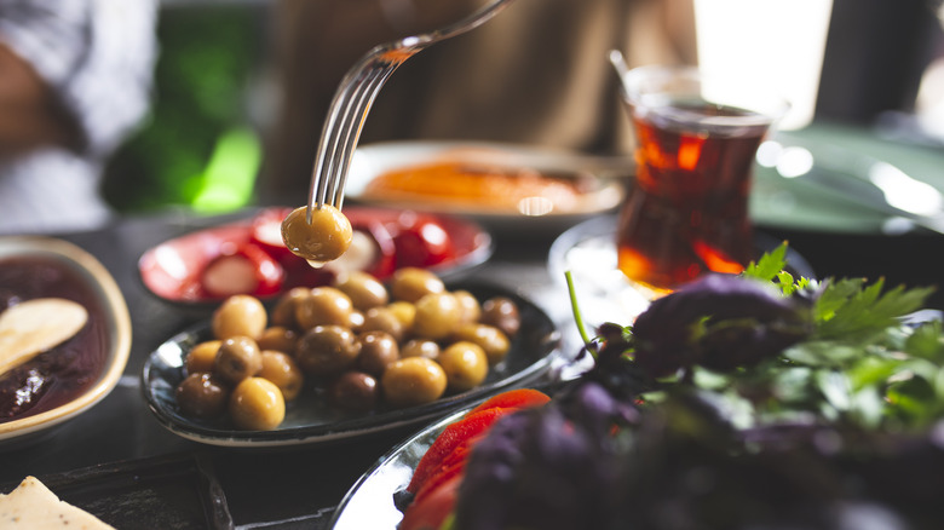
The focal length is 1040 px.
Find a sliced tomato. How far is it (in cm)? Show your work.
Pixel: (453, 443)
Opposite edges: (407, 487), (501, 408)
Size in pixels = √((501 − 407)² + (487 − 408)²) = 123 px
Actual size ≈ 3.7 cm
Depth = focal length × actual size / size in pixels = 1040 × 3.7 / 123 = 31.3 cm
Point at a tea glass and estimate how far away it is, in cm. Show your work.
Pixel: (689, 173)
Opposite edges: (667, 292), (706, 76)
Size in pixels = √((706 − 667)² + (292 − 76)²) = 219 px
Actual size ≈ 9.1 cm
Depth = focal length × actual size / size in pixels = 1040 × 9.1 / 219 = 43.2 cm
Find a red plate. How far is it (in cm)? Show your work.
Pixel: (293, 271)
Opposite edges: (138, 269), (489, 235)
Size in pixels = √((489 − 138)² + (269 − 235)²) = 353 px
Actual size ≈ 16.2 cm
Depth = focal length × actual size / size in pixels = 1040 × 16.2 / 353 = 47.7 cm
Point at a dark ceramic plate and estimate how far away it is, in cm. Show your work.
Pixel: (327, 418)
Opposite edges: (156, 414), (552, 359)
Size in pixels = √((552 − 156)² + (414 − 359)²) = 400 px
Actual size ≈ 13.7 cm
Depth = focal length × actual size / size in pixels = 1040 × 13.7 / 400 = 35.6 cm
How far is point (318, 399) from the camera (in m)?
0.369
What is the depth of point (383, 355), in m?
0.368
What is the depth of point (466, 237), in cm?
51.1
